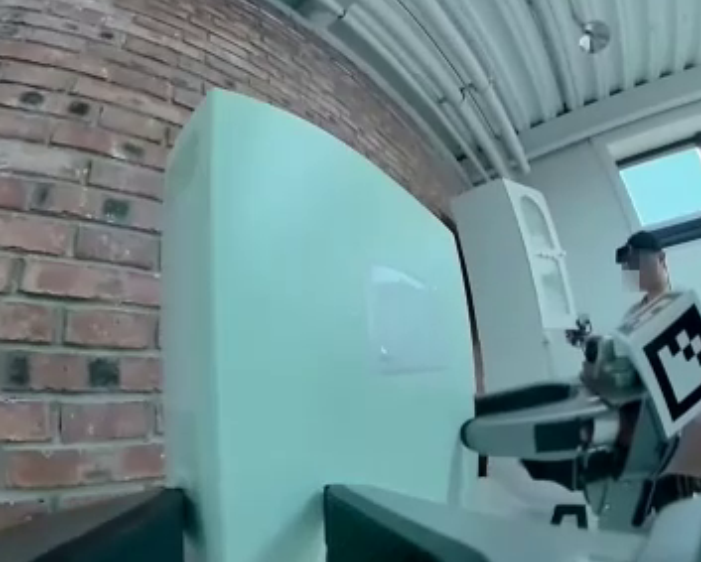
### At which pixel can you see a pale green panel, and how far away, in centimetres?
(298, 338), 9.8 centimetres

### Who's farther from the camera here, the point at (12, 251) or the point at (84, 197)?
the point at (84, 197)

